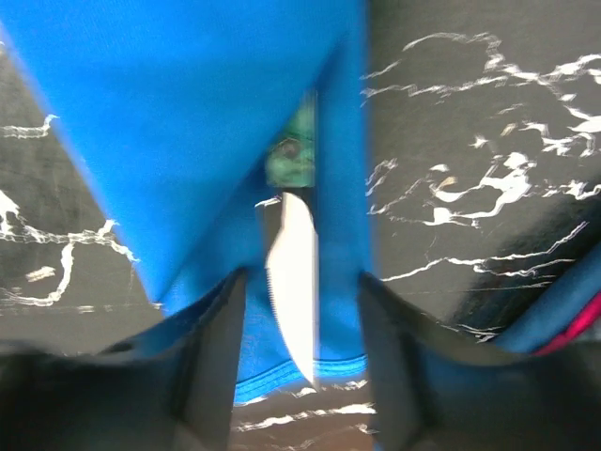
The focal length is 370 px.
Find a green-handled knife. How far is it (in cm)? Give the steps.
Location: (291, 263)
Edge pixels: (274, 239), (316, 239)
Size in the image = 316 - 274 = 42 px
Real size ≈ 1.5 cm
Distance = focal length · real size / size in the image = 370 · 1.5 / 42 = 13.2 cm
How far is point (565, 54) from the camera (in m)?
0.115
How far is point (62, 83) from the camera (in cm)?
8.3
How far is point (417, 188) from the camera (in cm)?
14.2
